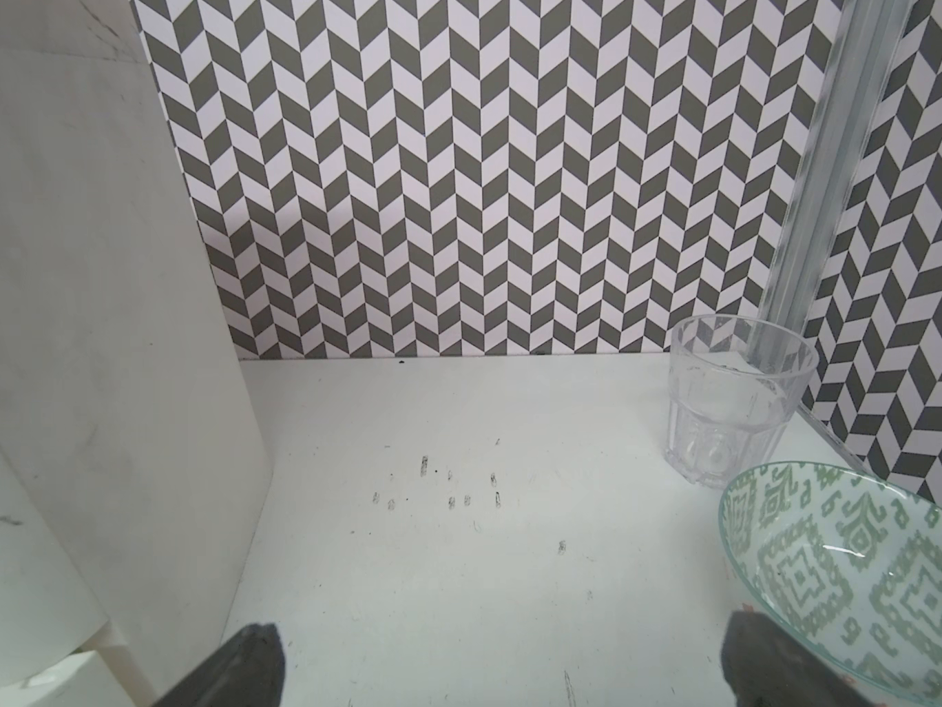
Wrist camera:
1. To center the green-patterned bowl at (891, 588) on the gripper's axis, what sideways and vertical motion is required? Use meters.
The gripper should go 0.202 meters to the right and 0.100 meters down.
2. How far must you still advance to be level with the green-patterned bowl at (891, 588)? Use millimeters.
94 millimeters more.
